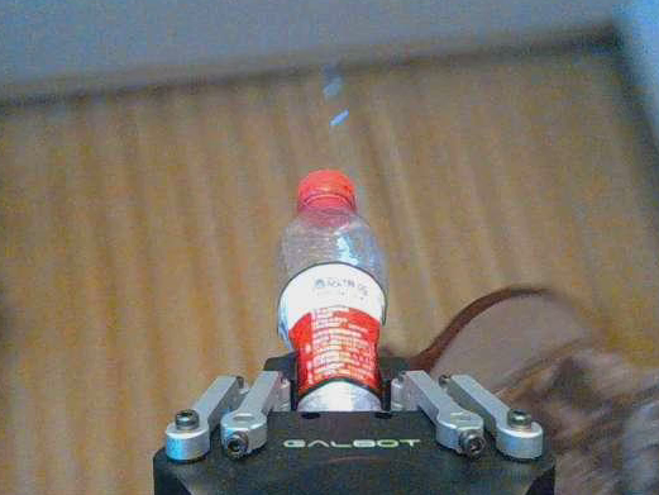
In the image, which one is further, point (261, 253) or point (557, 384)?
point (261, 253)

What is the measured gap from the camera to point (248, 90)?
1908mm

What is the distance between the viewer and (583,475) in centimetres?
115.6

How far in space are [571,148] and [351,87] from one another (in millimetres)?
962

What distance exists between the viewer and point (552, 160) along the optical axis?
2095 millimetres

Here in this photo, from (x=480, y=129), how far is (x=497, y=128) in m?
0.078

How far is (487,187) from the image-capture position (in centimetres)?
201.3

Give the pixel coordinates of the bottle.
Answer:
(330, 299)

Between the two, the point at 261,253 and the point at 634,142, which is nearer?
the point at 261,253

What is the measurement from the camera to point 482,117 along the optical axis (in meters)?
2.075

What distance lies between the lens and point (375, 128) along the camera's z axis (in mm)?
1962

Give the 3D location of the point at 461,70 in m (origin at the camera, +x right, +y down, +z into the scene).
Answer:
(0.548, -0.739, 2.103)

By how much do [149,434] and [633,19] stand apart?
2.281 m

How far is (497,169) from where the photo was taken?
6.693 ft

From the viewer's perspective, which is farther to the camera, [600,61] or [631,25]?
[600,61]

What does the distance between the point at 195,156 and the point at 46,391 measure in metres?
0.932

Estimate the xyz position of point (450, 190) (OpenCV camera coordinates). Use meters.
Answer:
(0.476, -0.223, 1.981)

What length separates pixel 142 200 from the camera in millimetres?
1736
